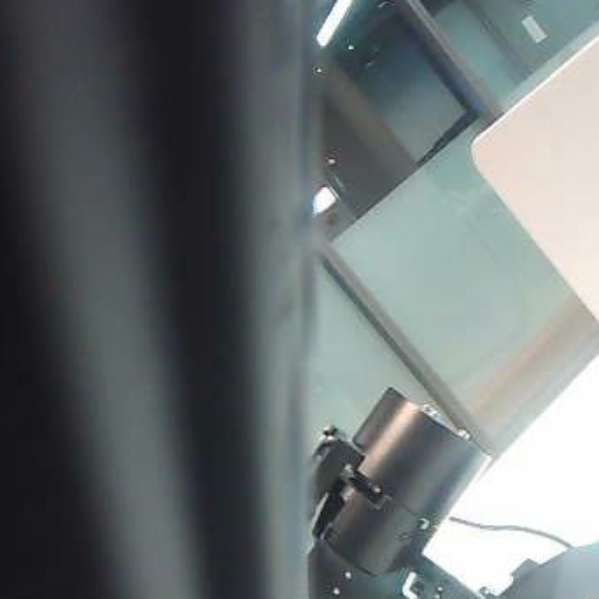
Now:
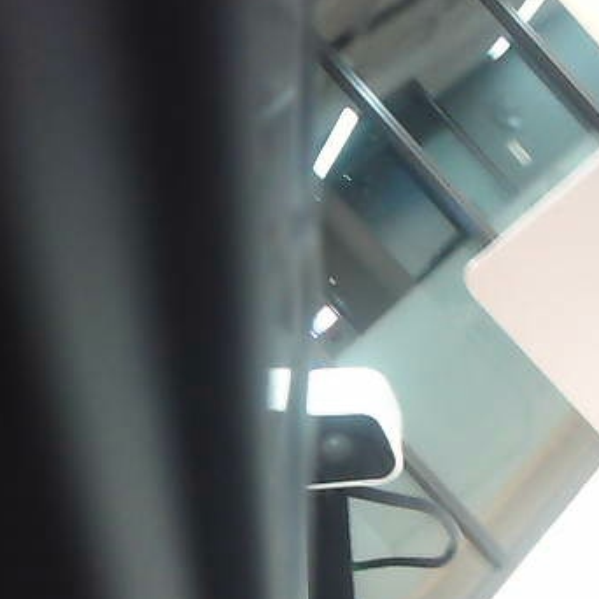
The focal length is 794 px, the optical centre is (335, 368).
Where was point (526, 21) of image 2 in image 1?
out of view
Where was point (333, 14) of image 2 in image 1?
out of view
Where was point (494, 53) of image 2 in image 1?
out of view
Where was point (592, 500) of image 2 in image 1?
[582, 387]
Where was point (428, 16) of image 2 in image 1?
out of view
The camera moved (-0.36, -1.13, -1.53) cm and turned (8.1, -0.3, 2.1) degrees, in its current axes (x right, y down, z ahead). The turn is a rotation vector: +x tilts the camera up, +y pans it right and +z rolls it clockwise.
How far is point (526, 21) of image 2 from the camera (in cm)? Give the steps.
Same point in image 1: out of view, so can't triangulate
Depth by eye ≈ 339.7 cm
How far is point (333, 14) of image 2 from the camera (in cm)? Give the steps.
Same point in image 1: out of view, so can't triangulate
Depth by eye ≈ 344.2 cm
